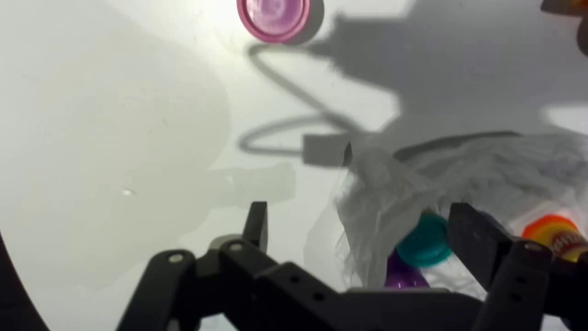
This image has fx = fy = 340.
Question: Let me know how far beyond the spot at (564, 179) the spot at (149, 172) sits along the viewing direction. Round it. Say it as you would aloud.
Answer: five centimetres

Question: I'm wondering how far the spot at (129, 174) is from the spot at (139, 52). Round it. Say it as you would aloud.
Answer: twelve centimetres

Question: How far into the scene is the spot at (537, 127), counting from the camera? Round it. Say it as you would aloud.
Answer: thirty-one centimetres

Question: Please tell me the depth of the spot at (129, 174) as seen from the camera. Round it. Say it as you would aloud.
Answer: thirty-four centimetres

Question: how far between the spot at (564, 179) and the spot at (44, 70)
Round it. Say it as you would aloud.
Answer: forty-seven centimetres

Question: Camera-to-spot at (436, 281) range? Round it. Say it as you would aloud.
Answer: thirty-seven centimetres

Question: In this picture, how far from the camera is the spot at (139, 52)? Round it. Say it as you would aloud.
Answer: thirty centimetres

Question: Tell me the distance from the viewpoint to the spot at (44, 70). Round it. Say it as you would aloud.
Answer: thirty-one centimetres

